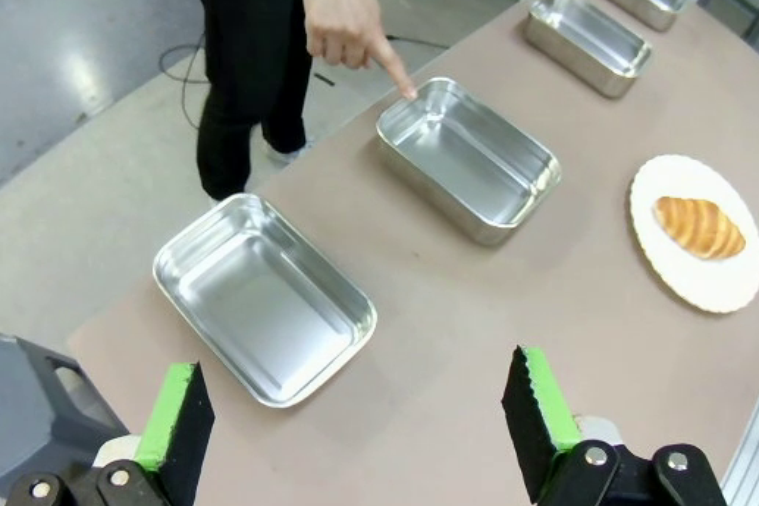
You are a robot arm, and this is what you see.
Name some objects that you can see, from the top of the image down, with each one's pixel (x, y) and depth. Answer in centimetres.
rectangular metal tray: [466, 159]; 59.5 cm
croissant: [701, 228]; 51.6 cm
rectangular metal tray: [273, 310]; 49.7 cm

